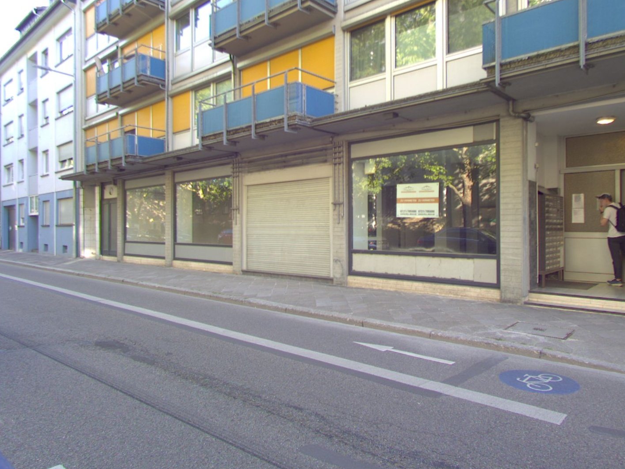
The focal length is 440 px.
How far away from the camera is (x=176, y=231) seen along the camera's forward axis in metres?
16.0

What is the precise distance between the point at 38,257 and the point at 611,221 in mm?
26390

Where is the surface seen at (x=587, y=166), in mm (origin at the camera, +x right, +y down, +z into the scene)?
(5757, -1381, 9041)

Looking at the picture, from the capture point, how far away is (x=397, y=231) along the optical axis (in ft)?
63.7

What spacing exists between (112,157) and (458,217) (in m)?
12.3

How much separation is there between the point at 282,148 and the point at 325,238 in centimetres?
275

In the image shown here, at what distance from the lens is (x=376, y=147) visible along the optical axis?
9.88m

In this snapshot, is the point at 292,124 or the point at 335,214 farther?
the point at 335,214

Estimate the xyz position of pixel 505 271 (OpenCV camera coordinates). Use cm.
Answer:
(347, 65, 784)

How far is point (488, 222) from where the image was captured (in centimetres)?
1668

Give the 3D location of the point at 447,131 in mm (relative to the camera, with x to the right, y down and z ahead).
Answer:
(2699, -1990, 8656)

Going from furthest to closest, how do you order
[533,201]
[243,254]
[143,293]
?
[243,254] → [143,293] → [533,201]

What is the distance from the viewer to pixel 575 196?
9183 millimetres

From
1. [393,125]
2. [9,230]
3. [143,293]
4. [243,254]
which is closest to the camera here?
[393,125]

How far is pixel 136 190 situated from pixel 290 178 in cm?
887

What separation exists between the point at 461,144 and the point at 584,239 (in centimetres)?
344

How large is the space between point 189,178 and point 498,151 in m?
10.1

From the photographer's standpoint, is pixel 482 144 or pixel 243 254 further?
pixel 243 254

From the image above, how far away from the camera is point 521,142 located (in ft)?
25.0

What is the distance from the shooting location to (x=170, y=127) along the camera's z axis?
15854 millimetres

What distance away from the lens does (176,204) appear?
52.3 feet

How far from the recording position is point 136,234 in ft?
62.5
